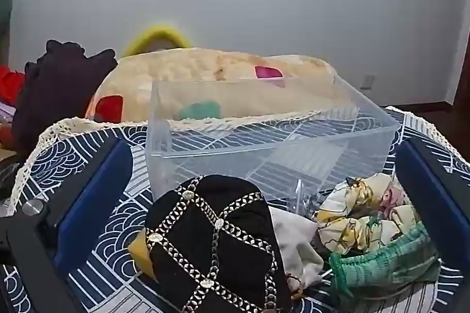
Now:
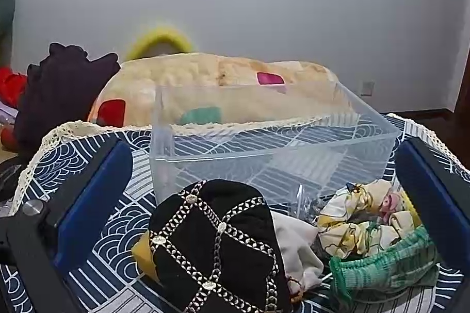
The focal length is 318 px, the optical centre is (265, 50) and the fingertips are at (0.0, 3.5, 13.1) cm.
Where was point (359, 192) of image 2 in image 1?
[359, 186]
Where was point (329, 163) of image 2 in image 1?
[329, 157]
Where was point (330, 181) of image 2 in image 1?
[330, 176]
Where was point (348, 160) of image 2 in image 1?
[348, 153]
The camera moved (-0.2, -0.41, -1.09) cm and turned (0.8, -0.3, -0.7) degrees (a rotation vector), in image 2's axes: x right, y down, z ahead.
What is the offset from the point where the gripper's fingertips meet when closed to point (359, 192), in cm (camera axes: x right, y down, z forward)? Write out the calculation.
Match in image 1: (359, 186)
Lens distortion: too large to triangulate
Depth ≈ 24.6 cm
Right of the camera ≈ 8.1 cm
Down from the camera ≈ 12.2 cm
From the fingertips = (right, down, depth) - fingertips = (8.1, 12.2, 24.6) - (0.0, 3.5, 13.1) = (8.1, 8.7, 11.5) cm
Between the fingers? no
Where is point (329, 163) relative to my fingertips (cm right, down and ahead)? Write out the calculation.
Match in image 1: (329, 157)
Lens distortion: small
With the camera's turn undone = (329, 157) rotated by (-0.8, 0.3, 0.7) degrees = (330, 163)
Disparity in x = 330 - 329 = 1 px, too small to triangulate
Depth ≈ 29.0 cm
Right of the camera ≈ 6.3 cm
Down from the camera ≈ 10.9 cm
From the fingertips = (right, down, depth) - fingertips = (6.3, 10.9, 29.0) - (0.0, 3.5, 13.1) = (6.3, 7.4, 15.9) cm
Between the fingers? no
